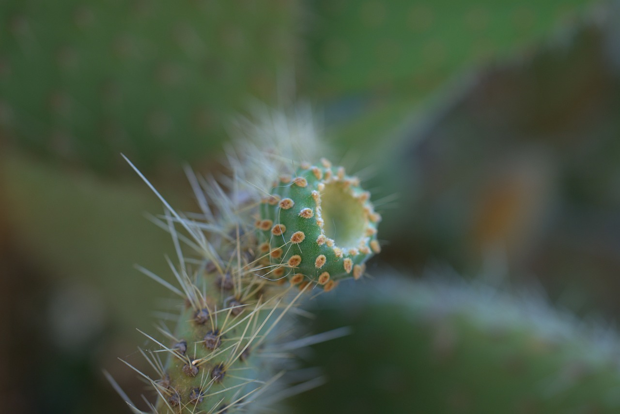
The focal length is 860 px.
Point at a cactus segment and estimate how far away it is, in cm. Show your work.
Location: (318, 225)
Edge pixels: (296, 171), (344, 278)
Apparent size = √((344 − 296)² + (278 − 171)²) = 117 px
Real size ≈ 3.0 cm
Distance = focal length × real size / apparent size = 860 × 3.0 / 117 = 22.1 cm
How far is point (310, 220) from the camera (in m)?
0.212
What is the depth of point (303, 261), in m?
0.213
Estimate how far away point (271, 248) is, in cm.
22.2
